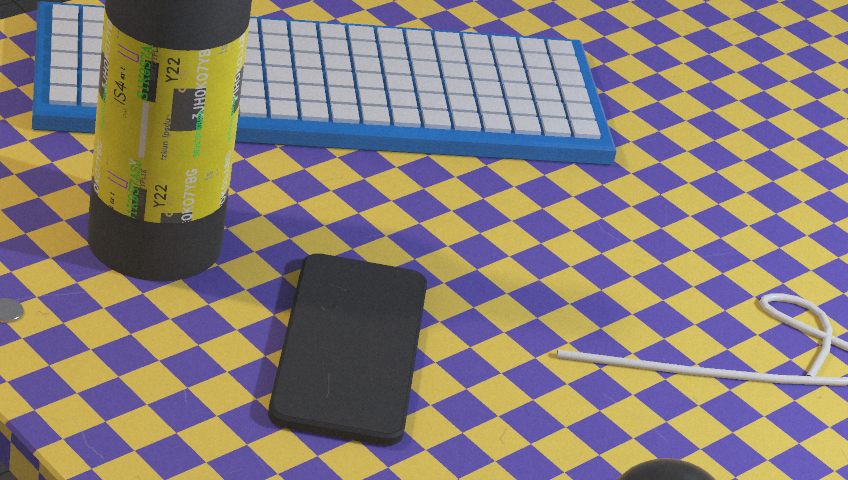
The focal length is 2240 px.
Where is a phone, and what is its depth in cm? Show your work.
Pixel: (349, 350)
Edges: (285, 337), (414, 360)
Span in the image = sqrt((414 - 285)^2 + (360 - 337)^2) = 131 px
Real span: about 7.0 cm
Depth = focal length * real span / span in the image = 2240 * 7.0 / 131 = 119.7 cm
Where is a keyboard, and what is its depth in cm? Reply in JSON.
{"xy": [365, 88], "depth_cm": 140.1}
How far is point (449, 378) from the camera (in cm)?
120.7
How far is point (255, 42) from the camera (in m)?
1.423
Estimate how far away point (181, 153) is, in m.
1.189
